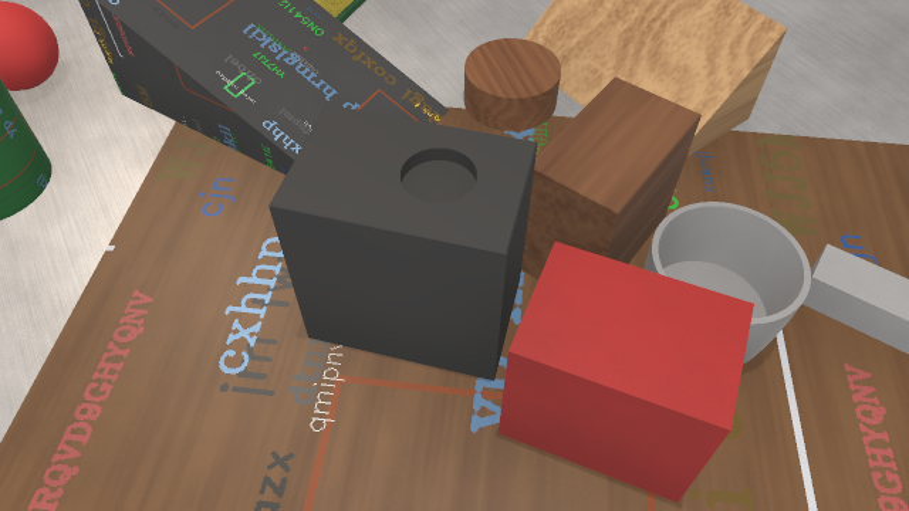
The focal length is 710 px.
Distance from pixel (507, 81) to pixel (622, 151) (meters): 0.103
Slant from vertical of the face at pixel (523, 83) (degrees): 90
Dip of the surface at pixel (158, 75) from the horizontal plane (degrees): 90
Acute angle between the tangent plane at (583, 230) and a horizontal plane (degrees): 90
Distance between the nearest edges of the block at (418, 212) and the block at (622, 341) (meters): 0.008
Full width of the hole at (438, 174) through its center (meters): 0.024
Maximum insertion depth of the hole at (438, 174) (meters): 0.006
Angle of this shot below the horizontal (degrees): 52
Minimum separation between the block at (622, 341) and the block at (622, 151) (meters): 0.018
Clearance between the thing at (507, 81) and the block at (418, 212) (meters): 0.086
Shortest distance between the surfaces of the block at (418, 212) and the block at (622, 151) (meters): 0.004
